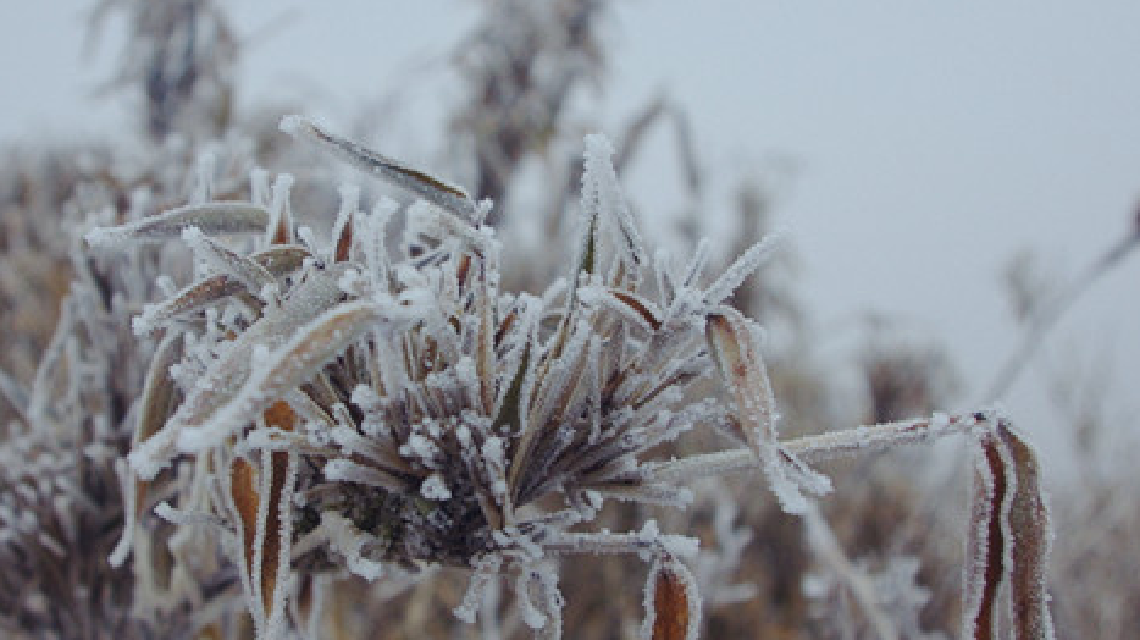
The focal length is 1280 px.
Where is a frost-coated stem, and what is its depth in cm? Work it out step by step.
Pixel: (823, 445)
Opposite edges: (650, 475), (992, 416)
Apparent size = sqrt((992 - 650)^2 + (475 - 416)^2) = 347 px
Physical size ≈ 5.2 cm
Depth = focal length * physical size / apparent size = 1280 * 5.2 / 347 = 19.2 cm
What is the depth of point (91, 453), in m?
0.25
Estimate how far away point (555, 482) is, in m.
0.20
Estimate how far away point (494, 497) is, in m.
0.19
